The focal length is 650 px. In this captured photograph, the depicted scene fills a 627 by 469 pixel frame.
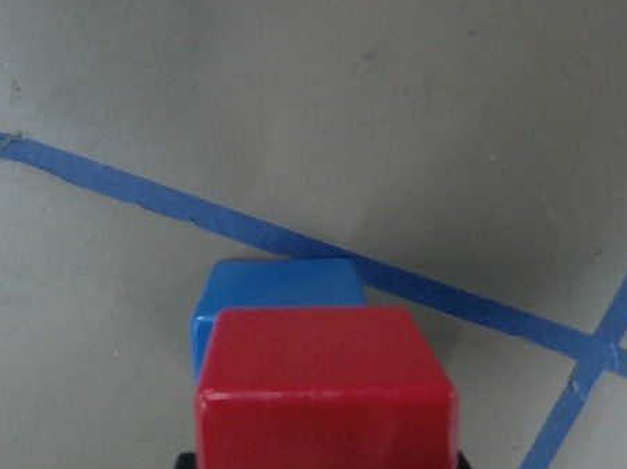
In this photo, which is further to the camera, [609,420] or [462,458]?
[609,420]

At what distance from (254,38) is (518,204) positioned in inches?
3.96

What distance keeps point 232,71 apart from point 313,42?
0.027m

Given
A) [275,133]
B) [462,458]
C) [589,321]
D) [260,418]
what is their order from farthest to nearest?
[589,321] > [275,133] > [462,458] > [260,418]

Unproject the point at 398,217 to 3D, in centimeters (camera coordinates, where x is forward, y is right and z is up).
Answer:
(21.8, 2.8, 0.6)

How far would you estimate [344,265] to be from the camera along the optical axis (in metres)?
0.212

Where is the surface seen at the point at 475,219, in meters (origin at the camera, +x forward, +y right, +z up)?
(0.219, 0.053, 0.005)

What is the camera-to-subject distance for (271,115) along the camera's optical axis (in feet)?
0.682

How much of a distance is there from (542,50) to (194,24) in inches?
4.21

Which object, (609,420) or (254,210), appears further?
(609,420)

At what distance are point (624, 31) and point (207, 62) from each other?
5.03 inches

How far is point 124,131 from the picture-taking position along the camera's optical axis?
0.681 feet

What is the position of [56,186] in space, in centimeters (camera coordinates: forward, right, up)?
(21.2, -8.5, 1.6)

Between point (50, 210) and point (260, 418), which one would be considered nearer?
point (260, 418)

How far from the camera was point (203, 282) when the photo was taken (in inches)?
8.74

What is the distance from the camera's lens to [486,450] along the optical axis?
0.243 metres

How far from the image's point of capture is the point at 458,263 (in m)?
0.223

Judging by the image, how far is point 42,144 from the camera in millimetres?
208

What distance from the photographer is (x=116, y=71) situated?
0.665ft

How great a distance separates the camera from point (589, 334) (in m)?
0.232

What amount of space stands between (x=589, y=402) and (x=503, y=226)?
75 millimetres

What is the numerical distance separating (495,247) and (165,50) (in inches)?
4.92

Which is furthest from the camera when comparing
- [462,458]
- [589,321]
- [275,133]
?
[589,321]
